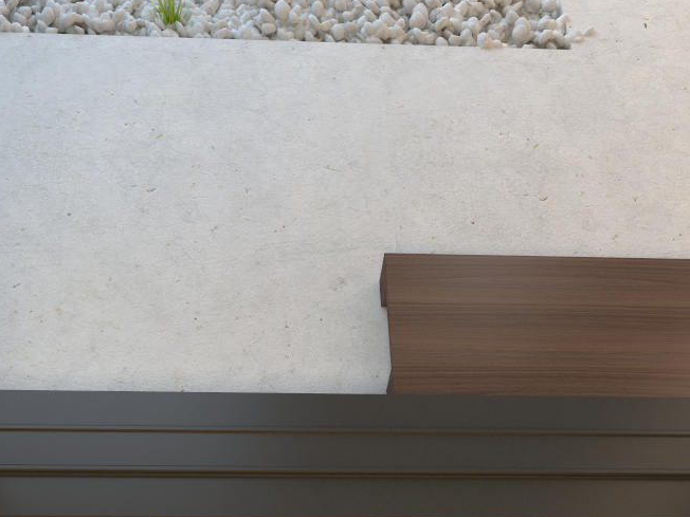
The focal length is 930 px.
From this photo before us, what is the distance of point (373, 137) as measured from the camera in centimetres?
232

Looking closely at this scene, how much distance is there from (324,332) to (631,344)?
2.03ft

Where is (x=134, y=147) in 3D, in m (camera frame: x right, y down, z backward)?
(-0.50, -0.26, -2.24)

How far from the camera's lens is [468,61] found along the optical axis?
251cm

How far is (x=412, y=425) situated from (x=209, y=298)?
0.56m

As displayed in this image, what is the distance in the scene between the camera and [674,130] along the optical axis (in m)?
2.41

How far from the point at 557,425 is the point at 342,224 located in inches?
27.7

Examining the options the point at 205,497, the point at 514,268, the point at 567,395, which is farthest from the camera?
the point at 514,268

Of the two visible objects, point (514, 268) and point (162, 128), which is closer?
point (514, 268)

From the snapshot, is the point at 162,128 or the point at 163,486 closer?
the point at 163,486

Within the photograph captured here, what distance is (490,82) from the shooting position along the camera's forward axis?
2469 millimetres

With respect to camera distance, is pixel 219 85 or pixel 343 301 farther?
pixel 219 85

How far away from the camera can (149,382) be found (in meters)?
1.85

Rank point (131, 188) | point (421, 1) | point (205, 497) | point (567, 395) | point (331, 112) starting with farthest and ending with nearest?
point (421, 1) > point (331, 112) > point (131, 188) > point (567, 395) > point (205, 497)

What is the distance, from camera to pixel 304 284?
2026 millimetres

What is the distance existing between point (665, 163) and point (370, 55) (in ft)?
2.59

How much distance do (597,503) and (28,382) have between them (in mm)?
1108

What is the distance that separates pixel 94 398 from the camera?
1.66 m

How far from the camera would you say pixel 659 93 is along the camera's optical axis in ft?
8.18

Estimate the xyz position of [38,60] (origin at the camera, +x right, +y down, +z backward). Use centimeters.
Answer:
(-77, -50, -240)

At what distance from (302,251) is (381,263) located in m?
0.18

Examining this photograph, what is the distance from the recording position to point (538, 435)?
65.8 inches

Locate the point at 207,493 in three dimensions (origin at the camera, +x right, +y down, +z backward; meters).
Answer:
(-0.23, 0.40, -1.56)
